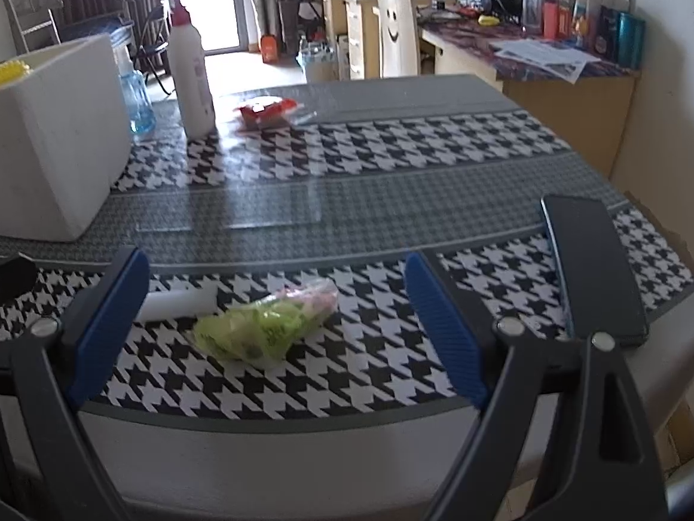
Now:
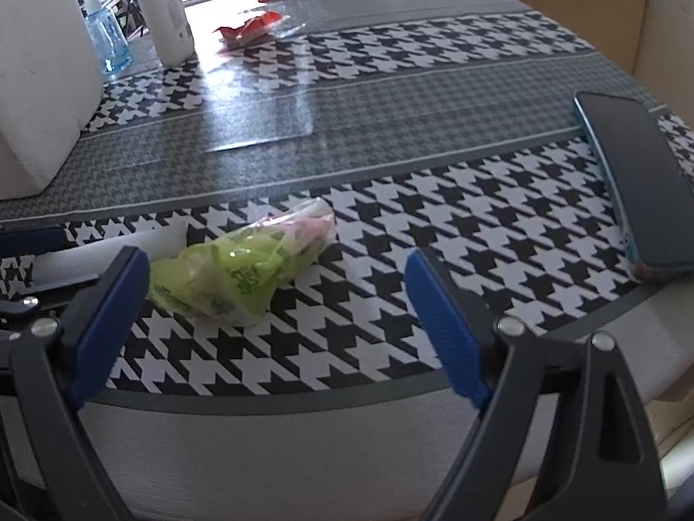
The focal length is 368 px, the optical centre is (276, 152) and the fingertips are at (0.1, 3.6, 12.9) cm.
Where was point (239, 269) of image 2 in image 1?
[271, 327]
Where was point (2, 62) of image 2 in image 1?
[53, 120]
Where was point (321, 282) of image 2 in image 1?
[324, 340]
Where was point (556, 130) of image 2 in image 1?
[522, 227]
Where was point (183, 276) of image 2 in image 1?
[226, 329]
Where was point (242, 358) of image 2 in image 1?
[263, 392]
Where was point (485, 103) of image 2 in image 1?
[465, 202]
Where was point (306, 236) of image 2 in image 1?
[319, 307]
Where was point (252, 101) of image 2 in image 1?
[270, 186]
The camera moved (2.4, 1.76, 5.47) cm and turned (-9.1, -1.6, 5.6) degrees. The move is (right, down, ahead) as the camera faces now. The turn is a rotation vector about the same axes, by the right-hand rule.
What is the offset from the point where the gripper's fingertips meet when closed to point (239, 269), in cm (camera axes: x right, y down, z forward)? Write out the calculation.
Same point in image 1: (271, 327)
Lens distortion: large, but it mostly cancels out here
Without the rotation = (271, 327) rotated by (9.1, 1.6, -5.6) degrees = (295, 259)
Shift in x = 295 − 239 = 56 px
Pixels from centre = 295 − 276 = 19 px
Depth = (focal length × move right − pixels from centre × move ahead) / shift = (368 × 2.4 − 19 × 5.47) / 56 = (883.2 − 103.93) / 56 = 779.27 / 56 = 13.9 cm
Right of the camera ≈ -1.5 cm
Down from the camera ≈ 4.6 cm
From the fingertips = (right, down, depth) − fingertips = (-1.5, 4.6, 13.9) − (0.1, 3.6, 12.9) = (-1.6, 1.0, 1.0) cm
Would closing now pinch that exact spot? maybe
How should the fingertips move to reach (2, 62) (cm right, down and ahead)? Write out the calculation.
Same point in image 1: (53, 120)
Lens distortion: too large to triangulate
Depth ≈ 21.8 cm
Right of the camera ≈ -21.2 cm
Down from the camera ≈ -6.9 cm
From the fingertips = (right, down, depth) − fingertips = (-21.2, -6.9, 21.8) − (0.1, 3.6, 12.9) = (-21.3, -10.5, 8.9) cm
Would closing now pinch that exact spot? no
